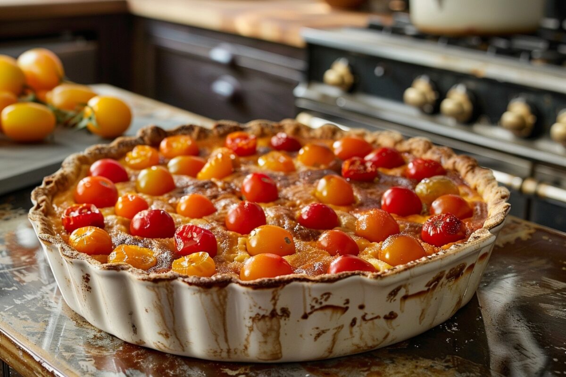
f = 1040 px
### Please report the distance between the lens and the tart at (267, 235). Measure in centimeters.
About 61.7 centimetres from the camera.

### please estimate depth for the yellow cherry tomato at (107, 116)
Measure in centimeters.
Close to 85.9 centimetres.

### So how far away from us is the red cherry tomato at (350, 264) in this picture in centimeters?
The camera is 57.3 centimetres from the red cherry tomato at (350, 264).

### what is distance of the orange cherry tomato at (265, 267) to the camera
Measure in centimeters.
Around 57.0 centimetres.

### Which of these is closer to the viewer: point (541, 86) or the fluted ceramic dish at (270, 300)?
The fluted ceramic dish at (270, 300), it seems.

